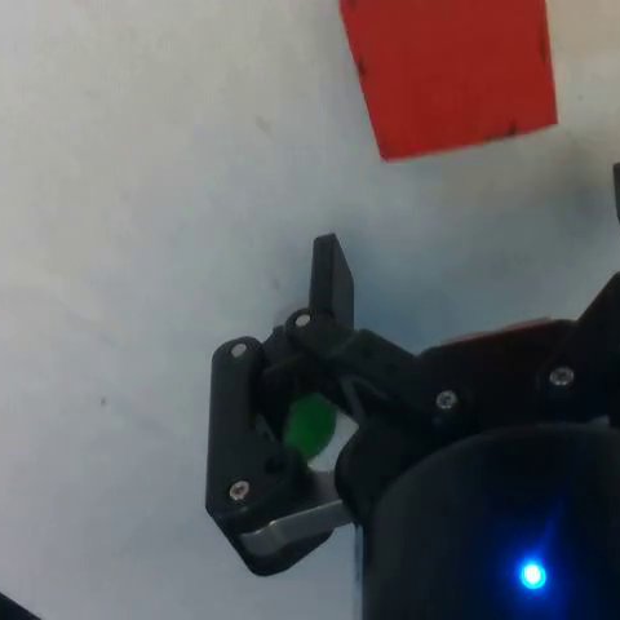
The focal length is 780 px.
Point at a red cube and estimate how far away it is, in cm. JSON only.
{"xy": [451, 71], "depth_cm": 20.2}
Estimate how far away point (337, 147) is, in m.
0.272
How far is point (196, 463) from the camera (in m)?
0.388
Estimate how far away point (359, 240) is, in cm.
29.6
